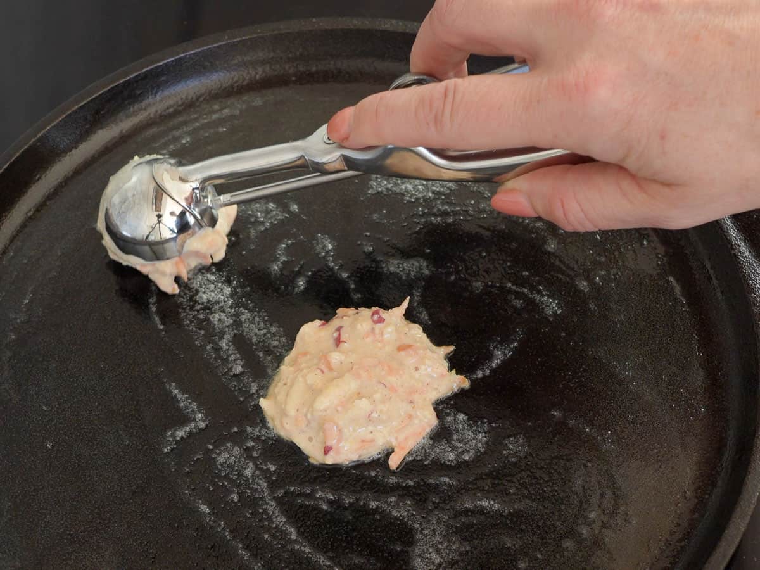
**Question:** Need depth of the raw batter at pixel (360, 387) from the camera.
**Answer:** 39.0 cm

**Question:** How much distance separates the camera from the stainless steel handle?
**Answer:** 38.2 cm

**Question:** Next, the distance between the stainless steel handle at pixel (358, 160) and the metal scoop at pixel (196, 200).
**Answer:** 6.7 cm

**Question:** Could you estimate how far the spot at pixel (353, 357) is from the camera?
**Answer:** 39.7 cm

**Question:** Would you say the metal scoop lies more than 20 cm from where the camera is?
**Answer:** Yes

**Question:** What's the z-distance of the spot at pixel (360, 400) from the camera?
**Answer:** 38.6 cm

**Question:** What is the depth value of the spot at pixel (305, 316)?
**Answer:** 41.5 cm

